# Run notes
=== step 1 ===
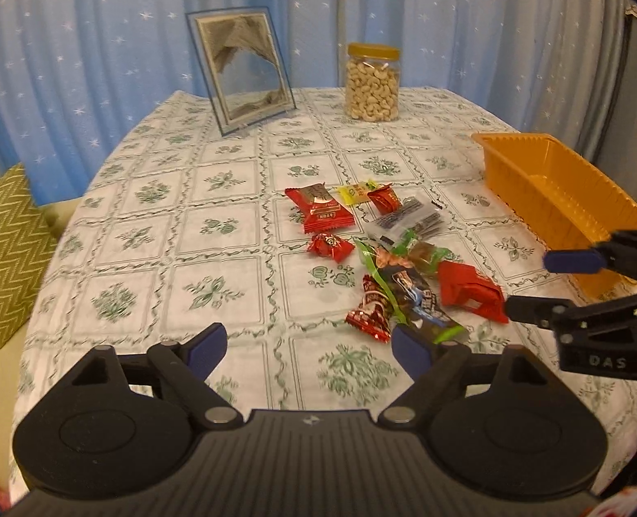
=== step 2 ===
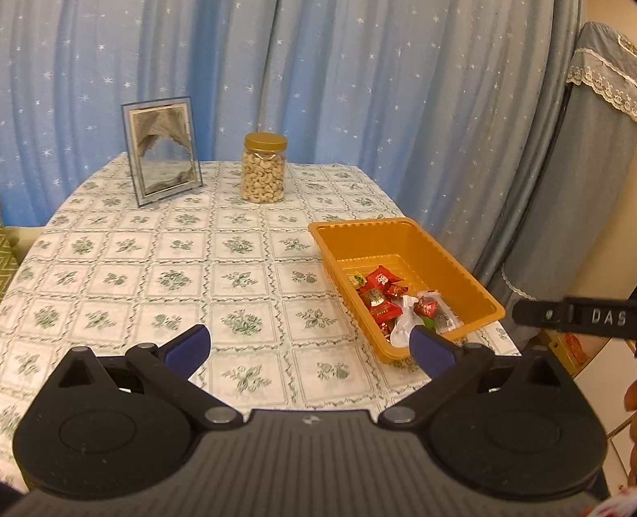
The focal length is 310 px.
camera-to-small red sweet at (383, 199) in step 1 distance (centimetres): 30.0
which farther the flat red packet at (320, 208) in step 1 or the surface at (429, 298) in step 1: flat red packet at (320, 208) in step 1
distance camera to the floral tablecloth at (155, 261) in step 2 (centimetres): 44.8
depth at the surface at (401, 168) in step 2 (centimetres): 110.2
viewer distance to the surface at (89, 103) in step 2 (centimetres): 64.0
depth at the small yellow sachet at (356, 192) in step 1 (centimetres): 32.8
